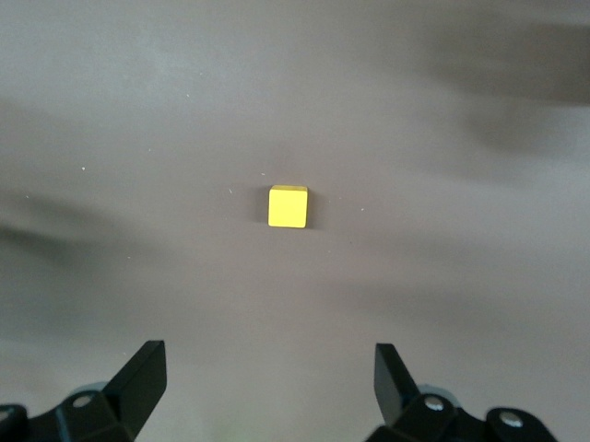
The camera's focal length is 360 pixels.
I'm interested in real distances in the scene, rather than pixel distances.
The segment joining the spot at pixel x=432, y=424 and the spot at pixel x=447, y=16 has a length of 50.6 cm.
The camera is separated from the spot at pixel x=312, y=258 by 53.8 cm.
The scene depth at the spot at pixel x=552, y=13 is 44.8 cm.
The spot at pixel x=61, y=45 lies at roughly 48.4 cm from the camera.
In this image, the depth of the spot at pixel x=296, y=306 is roughly 55.7 cm.
